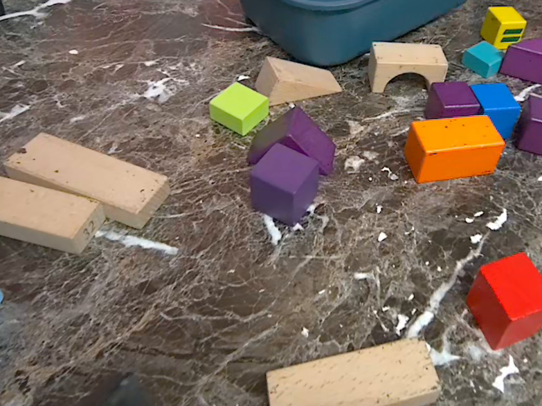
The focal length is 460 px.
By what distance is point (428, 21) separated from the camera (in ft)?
1.34

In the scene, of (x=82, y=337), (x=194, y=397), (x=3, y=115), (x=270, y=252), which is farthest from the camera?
(x=3, y=115)

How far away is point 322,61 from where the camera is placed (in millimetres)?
373

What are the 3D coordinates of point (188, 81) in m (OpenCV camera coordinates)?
(-0.061, -0.090, 0.373)

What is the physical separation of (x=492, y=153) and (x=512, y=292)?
0.342 feet

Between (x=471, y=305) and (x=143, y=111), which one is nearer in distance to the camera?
(x=471, y=305)

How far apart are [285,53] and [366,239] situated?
7.51 inches

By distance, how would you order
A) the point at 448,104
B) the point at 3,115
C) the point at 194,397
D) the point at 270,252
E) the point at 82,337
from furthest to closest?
the point at 3,115
the point at 448,104
the point at 270,252
the point at 82,337
the point at 194,397

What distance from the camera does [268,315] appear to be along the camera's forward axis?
0.25 metres

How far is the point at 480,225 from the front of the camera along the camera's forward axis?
27.9 cm

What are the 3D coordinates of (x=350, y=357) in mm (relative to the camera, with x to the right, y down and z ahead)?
(38, 65, 220)

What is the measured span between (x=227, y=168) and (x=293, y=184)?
0.06 m

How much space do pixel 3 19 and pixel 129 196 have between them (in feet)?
0.81

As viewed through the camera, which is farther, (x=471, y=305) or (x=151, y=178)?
(x=151, y=178)

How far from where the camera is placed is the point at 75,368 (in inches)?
9.54

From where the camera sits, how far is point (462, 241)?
272mm

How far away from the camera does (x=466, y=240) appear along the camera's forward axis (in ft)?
0.90

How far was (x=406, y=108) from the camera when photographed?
35.0 cm

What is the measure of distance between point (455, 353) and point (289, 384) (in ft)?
0.28

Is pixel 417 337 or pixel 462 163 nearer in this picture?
pixel 417 337

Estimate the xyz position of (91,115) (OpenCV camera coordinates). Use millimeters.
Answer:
(-119, -60, 349)

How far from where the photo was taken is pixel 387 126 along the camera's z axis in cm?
33.9

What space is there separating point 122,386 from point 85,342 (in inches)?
6.23
